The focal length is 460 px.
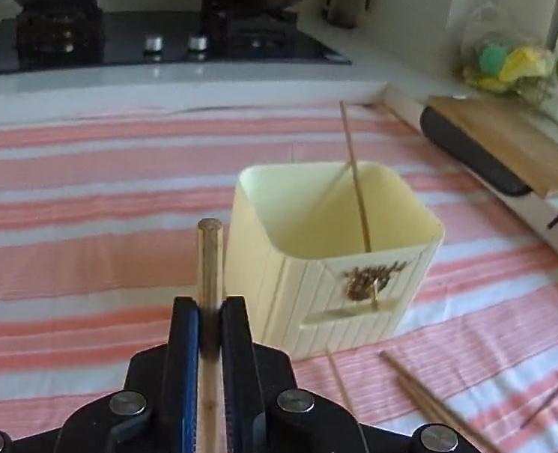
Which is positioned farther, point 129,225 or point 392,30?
point 392,30

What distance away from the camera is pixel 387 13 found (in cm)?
115.1

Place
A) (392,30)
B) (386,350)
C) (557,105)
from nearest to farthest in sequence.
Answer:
(386,350) < (557,105) < (392,30)

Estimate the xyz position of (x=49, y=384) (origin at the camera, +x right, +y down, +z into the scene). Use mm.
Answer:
(-178, 131, 322)

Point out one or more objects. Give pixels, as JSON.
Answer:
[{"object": "chopstick", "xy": [208, 266]}]

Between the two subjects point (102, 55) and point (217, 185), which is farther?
point (102, 55)

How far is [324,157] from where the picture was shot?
702mm

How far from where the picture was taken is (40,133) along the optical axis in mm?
609

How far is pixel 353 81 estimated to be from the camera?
86.1cm

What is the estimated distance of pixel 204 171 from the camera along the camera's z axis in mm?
608

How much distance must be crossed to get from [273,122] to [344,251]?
35.9 cm

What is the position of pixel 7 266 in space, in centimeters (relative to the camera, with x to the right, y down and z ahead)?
(-26.8, 4.5, 40.3)

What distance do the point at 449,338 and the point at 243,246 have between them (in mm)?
243

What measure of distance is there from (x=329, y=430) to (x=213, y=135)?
0.659 m

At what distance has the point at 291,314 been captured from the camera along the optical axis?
0.352 m

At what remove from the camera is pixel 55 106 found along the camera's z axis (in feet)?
2.079

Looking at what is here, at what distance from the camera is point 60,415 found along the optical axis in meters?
0.305

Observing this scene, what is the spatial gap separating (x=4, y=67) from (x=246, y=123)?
1.437 ft
